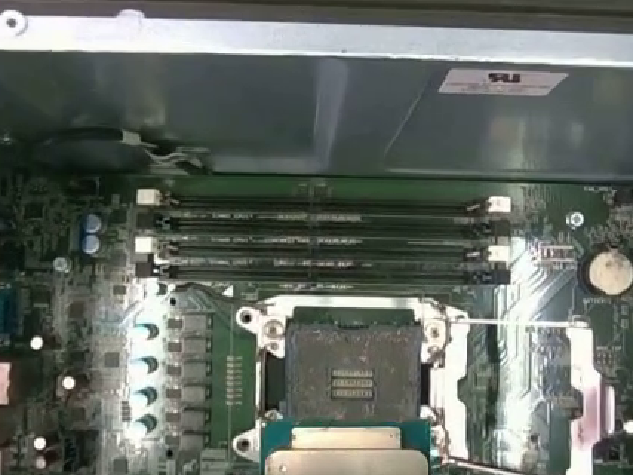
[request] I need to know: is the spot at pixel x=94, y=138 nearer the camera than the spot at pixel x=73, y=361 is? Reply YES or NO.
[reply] YES
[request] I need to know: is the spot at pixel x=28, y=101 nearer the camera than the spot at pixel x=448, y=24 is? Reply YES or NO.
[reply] NO
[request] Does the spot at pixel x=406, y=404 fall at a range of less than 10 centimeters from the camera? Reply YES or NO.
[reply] NO
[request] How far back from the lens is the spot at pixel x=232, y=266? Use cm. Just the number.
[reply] 25.9
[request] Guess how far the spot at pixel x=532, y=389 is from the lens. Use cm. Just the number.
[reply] 25.8
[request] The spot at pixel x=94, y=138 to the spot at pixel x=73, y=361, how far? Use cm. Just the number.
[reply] 10.4
